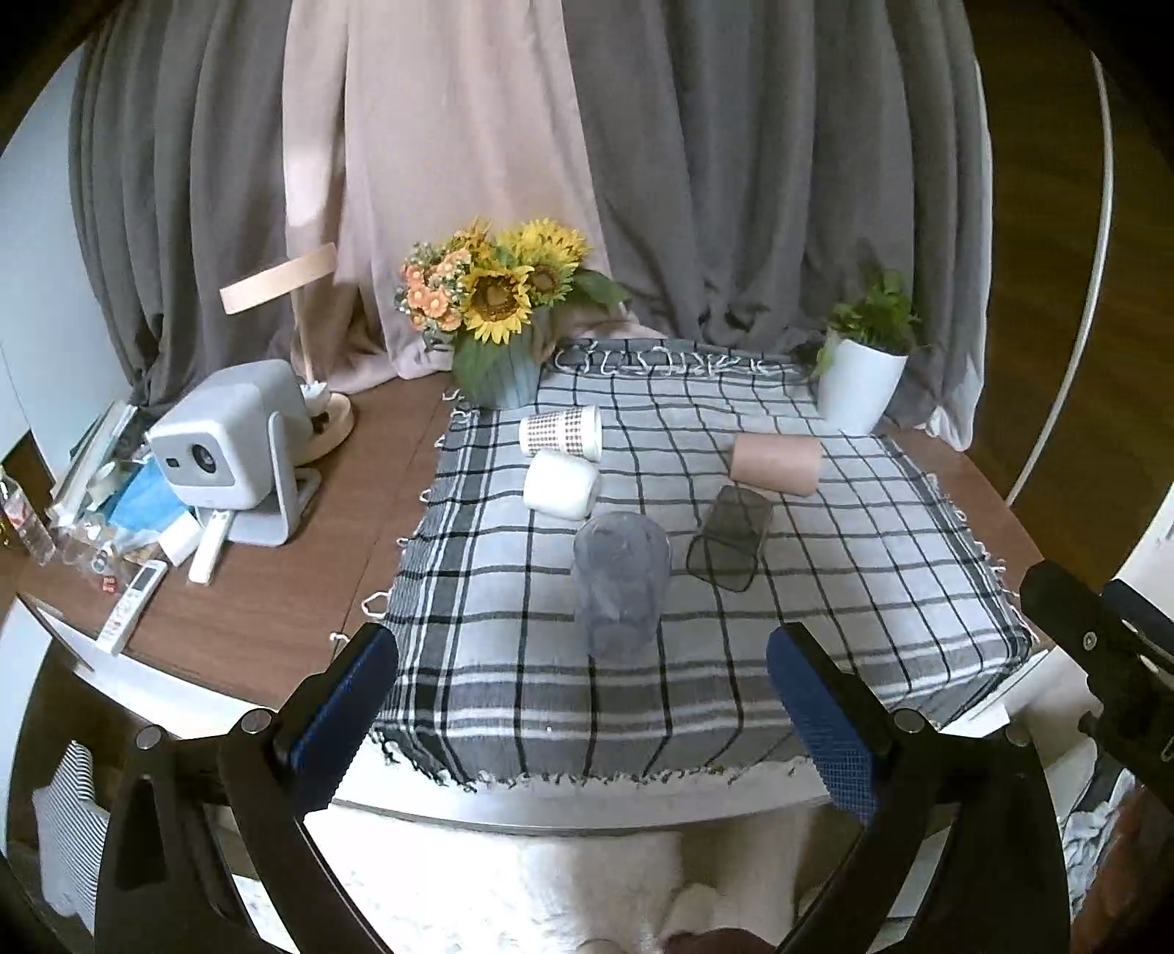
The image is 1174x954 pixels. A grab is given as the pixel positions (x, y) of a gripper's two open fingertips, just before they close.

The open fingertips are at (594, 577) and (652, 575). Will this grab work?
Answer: No

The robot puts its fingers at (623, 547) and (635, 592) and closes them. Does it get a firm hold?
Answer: No

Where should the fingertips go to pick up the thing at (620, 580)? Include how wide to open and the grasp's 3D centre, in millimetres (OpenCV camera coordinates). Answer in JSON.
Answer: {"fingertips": [[564, 576], [680, 575]], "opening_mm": 82, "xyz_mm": [29, 54, 314]}

